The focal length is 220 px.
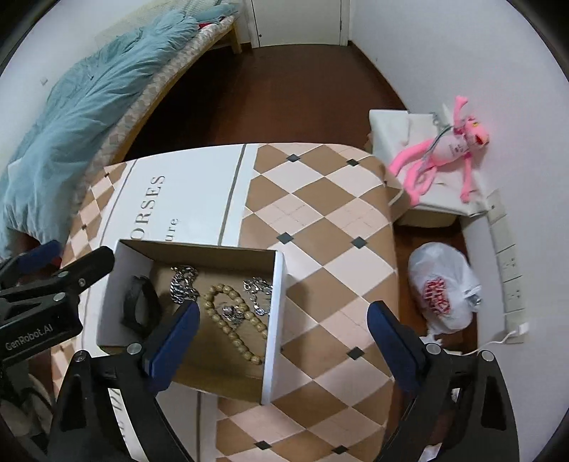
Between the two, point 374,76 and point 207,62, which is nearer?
point 374,76

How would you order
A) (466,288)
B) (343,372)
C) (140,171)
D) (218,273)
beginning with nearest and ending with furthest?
(343,372) < (218,273) < (140,171) < (466,288)

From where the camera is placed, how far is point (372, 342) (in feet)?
0.643

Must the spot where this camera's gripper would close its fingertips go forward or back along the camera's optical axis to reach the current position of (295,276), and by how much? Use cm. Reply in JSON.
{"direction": "forward", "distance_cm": 10.2}

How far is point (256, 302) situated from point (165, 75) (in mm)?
903

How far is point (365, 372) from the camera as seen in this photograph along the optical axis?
0.604ft

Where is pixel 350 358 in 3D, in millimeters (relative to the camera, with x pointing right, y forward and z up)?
(68, 193, -118)

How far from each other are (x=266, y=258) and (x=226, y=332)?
0.300 feet

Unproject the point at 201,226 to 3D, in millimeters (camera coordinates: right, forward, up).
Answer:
(-102, 264, 20)

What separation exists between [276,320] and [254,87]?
145.8 centimetres

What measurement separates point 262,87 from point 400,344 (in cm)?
148.6

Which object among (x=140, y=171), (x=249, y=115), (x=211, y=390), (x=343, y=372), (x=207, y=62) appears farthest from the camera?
(x=207, y=62)

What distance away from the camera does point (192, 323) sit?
0.314 ft

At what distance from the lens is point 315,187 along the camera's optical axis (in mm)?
271

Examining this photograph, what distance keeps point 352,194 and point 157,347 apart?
0.257 metres

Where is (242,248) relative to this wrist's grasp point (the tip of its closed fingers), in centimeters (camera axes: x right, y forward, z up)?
(-3.4, 4.2, 3.1)

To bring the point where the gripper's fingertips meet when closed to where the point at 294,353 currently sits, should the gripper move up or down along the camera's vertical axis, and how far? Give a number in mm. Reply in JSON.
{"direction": "down", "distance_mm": 76}

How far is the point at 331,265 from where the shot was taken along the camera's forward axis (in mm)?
232

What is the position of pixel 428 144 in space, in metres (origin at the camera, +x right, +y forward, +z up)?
(0.478, 0.550, 0.321)

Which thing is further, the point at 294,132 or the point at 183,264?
the point at 294,132

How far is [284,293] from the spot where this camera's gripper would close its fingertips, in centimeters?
8.0

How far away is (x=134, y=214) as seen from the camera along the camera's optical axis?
284mm

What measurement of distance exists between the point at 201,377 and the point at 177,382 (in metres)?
0.035

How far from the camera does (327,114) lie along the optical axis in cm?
98.1

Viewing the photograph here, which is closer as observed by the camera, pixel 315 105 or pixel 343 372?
pixel 343 372

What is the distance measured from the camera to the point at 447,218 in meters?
0.565

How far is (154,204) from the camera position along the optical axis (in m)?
0.286
